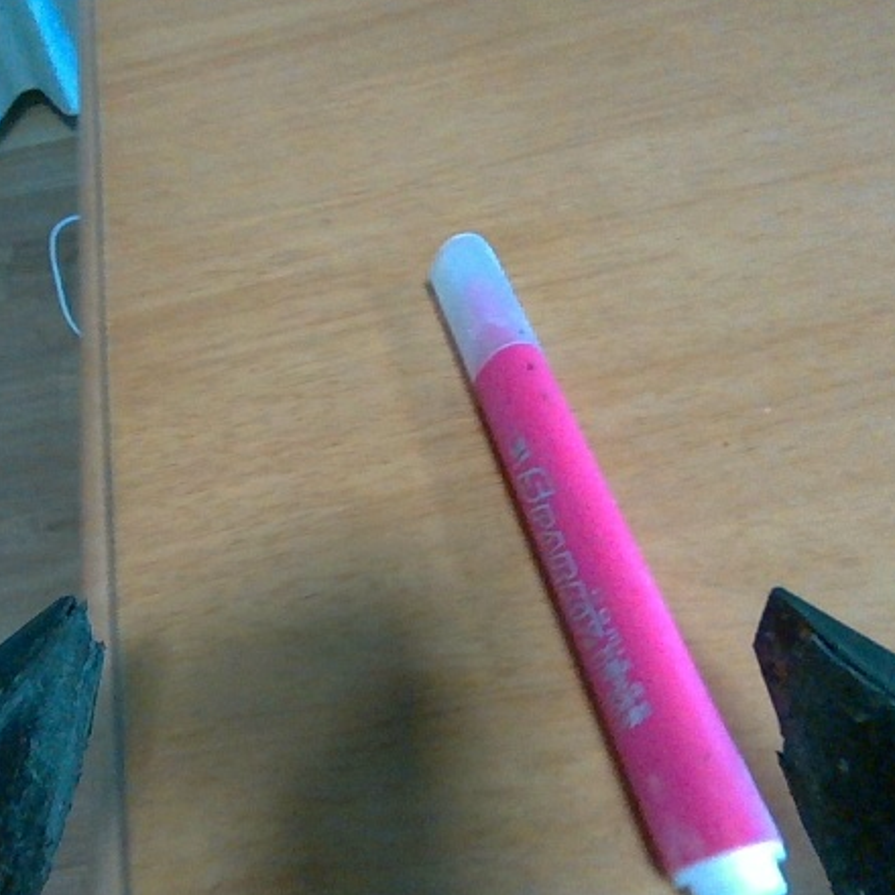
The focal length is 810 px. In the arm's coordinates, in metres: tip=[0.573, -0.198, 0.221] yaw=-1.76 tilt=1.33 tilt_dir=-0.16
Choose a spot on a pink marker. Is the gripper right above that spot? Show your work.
Pink marker: at (586, 568)
Spot straight below the gripper: (418, 789)
Error right in the picture ≈ 0.030 m
Error up in the picture ≈ 0.026 m
Picture right, in the arm's axes = (cos(yaw), sin(yaw)) = (cos(-1.76), sin(-1.76)) = (-0.188, -0.982)
Picture up, in the arm's axes = (-sin(yaw), cos(yaw)) = (0.982, -0.188)
Move = error right · picture right + error up · picture up = 0.030 · (-0.188, -0.982) + 0.026 · (0.982, -0.188) = (0.020, -0.034) m
Target = tip + move = (0.573, -0.198) + (0.020, -0.034) = (0.593, -0.232) m
Distance to move = √(0.020² + (-0.034)²) = 0.039 m
Lined up (within 0.02 m)? 0.039 ≥ 0.02, so no
